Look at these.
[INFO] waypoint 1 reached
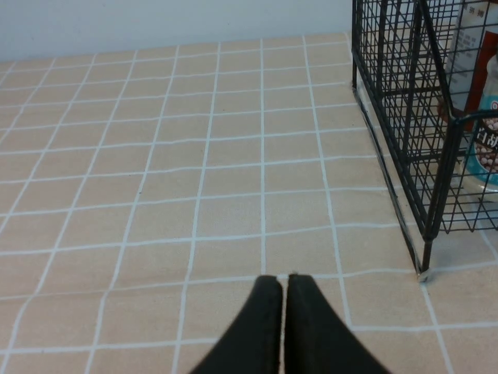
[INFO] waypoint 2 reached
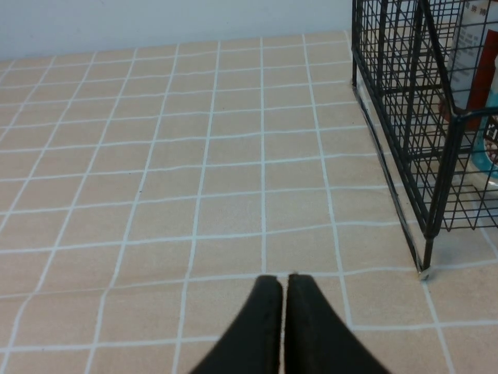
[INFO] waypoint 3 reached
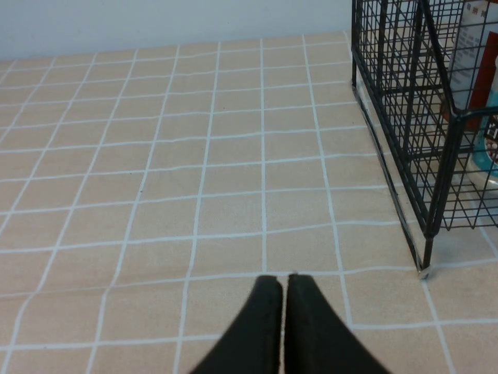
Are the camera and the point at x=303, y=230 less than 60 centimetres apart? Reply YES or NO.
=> YES.
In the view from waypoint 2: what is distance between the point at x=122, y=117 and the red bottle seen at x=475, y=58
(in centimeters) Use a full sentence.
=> In the real scene, the point at x=122, y=117 and the red bottle seen at x=475, y=58 are separated by 30.8 centimetres, point to point.
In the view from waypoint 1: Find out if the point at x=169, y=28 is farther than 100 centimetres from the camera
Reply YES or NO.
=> NO.
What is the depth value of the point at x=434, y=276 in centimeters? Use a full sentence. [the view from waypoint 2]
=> The point at x=434, y=276 is at a depth of 27.6 centimetres.
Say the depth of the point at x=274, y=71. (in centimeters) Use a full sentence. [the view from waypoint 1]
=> As far as I can tell, the point at x=274, y=71 is 49.1 centimetres from the camera.
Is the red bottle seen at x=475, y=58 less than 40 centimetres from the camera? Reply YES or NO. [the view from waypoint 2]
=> YES.
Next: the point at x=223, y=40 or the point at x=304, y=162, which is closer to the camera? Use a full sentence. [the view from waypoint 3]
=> Weighing the point at x=223, y=40 against the point at x=304, y=162 for camera distance, the nearer is the point at x=304, y=162.
